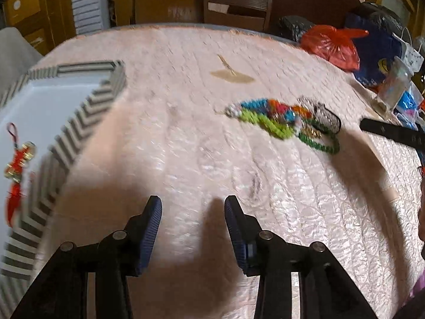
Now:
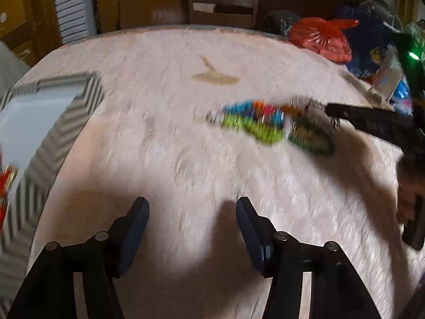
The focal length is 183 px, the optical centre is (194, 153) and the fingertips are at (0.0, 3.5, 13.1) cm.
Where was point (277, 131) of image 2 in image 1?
[289, 128]
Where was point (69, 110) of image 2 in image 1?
[96, 93]
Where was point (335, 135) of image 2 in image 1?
[340, 136]
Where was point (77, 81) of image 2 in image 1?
[101, 68]
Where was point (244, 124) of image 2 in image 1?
[259, 120]
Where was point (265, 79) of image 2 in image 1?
[278, 81]
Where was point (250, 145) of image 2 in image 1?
[264, 138]
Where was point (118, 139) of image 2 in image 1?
[143, 125]
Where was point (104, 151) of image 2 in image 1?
[129, 135]
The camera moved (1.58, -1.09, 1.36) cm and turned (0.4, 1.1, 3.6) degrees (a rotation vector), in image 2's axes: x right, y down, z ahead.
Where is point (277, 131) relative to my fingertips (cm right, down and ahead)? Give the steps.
In image 1: (289, 128)
Lens distortion: too large to triangulate
Estimated depth ≈ 16.4 cm
Right of the camera ≈ 8.1 cm
Down from the camera ≈ -2.1 cm
From the fingertips = (right, down, depth) − fingertips = (8.1, -2.1, 16.4) − (0.0, 3.5, 13.1) = (8.1, -5.6, 3.3) cm
Between the fingers? no
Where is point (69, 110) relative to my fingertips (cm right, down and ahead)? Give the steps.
In image 1: (96, 93)
Lens distortion: too large to triangulate
Estimated depth ≈ 14.1 cm
Right of the camera ≈ -11.8 cm
Down from the camera ≈ -4.0 cm
From the fingertips = (right, down, depth) − fingertips = (-11.8, -4.0, 14.1) − (0.0, 3.5, 13.1) = (-11.8, -7.5, 1.0) cm
Between the fingers? no
